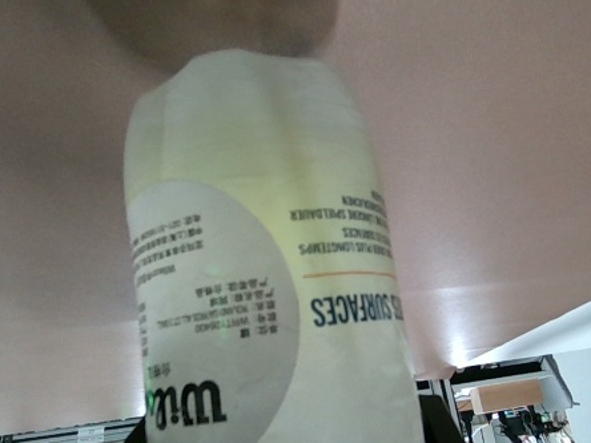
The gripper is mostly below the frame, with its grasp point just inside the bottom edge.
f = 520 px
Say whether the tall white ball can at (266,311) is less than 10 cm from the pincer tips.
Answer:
yes
